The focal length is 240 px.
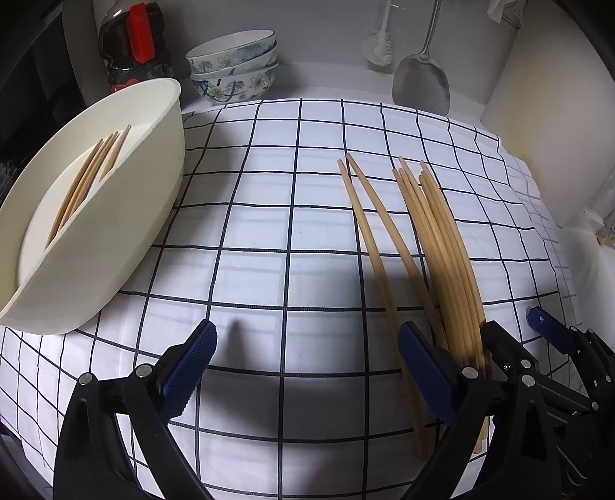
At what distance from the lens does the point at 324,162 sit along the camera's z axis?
0.664ft

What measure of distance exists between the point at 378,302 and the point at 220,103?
0.289m

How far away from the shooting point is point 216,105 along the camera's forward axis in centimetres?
24.5

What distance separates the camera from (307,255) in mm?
155

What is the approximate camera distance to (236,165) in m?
0.196

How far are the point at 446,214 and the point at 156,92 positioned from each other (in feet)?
1.033

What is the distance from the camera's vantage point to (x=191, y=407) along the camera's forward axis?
0.102 m

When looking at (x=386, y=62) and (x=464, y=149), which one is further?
(x=386, y=62)

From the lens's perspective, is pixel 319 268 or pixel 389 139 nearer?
pixel 319 268

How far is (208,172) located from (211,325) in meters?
0.146

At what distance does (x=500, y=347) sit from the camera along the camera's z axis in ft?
0.326

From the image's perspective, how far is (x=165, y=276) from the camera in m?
0.141

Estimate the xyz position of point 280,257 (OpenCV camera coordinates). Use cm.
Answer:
(-1.8, 0.0, 15.3)

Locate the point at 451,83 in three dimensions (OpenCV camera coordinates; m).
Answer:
(0.262, -0.317, 0.281)

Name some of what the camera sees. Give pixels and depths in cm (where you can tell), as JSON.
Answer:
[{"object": "metal spatula", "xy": [421, 85], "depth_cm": 22.4}, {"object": "cream bin", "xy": [127, 215], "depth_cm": 10.3}, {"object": "brush", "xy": [381, 46]}, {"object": "checked cloth", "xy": [269, 215], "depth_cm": 16.9}, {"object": "dark bottle", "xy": [131, 42]}]

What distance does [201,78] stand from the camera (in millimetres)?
197

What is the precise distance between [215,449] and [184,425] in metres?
0.023

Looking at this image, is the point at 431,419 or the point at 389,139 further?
the point at 389,139
